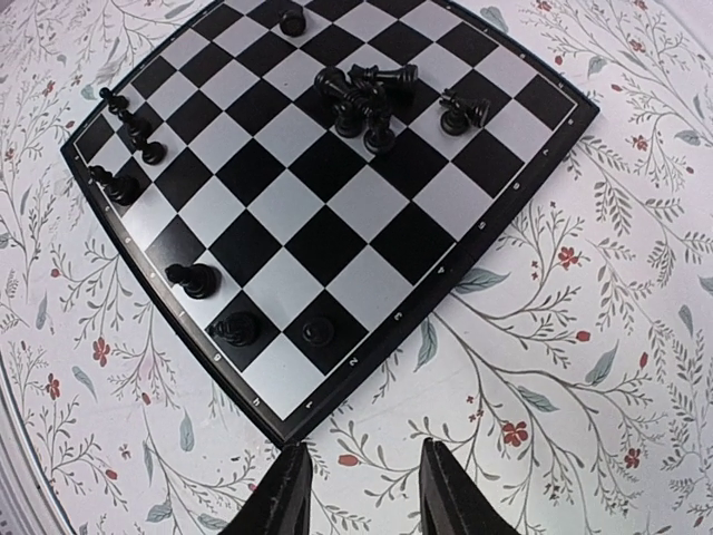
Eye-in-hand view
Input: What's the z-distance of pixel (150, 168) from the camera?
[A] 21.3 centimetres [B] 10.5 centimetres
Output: A
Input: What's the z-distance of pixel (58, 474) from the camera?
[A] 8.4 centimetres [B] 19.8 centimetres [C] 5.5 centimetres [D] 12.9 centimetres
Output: B
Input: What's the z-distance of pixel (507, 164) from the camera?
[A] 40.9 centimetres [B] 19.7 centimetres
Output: B
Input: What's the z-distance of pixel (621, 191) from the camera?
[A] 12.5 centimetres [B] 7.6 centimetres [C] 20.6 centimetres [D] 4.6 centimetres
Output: C
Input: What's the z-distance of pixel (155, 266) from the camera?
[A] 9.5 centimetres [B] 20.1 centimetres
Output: B
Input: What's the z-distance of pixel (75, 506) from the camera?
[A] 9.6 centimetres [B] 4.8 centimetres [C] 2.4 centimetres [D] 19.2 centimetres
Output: D
